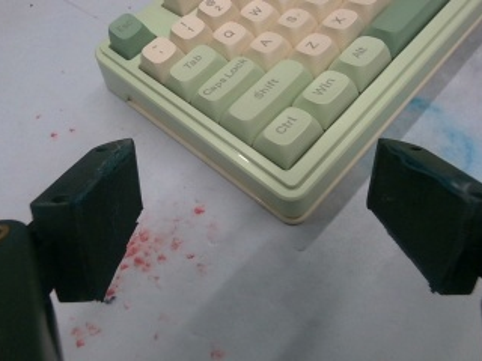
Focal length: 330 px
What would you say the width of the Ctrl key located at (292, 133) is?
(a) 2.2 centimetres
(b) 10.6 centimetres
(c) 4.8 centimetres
(a)
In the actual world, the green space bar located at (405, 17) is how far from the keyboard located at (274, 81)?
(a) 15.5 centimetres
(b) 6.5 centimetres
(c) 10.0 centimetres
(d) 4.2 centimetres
(b)
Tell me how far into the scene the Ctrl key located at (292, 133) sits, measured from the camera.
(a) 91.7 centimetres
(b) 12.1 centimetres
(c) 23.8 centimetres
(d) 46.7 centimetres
(b)
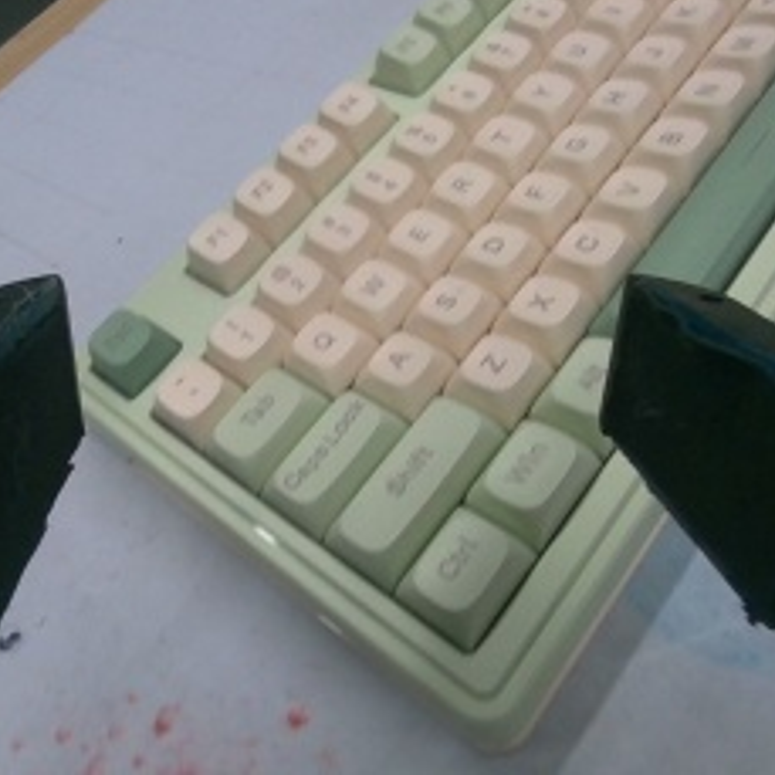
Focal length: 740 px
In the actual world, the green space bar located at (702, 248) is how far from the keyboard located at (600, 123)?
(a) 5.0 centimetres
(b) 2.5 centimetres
(a)
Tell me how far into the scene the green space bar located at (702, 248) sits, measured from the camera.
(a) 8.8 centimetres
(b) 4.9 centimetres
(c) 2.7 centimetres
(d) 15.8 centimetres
(d)
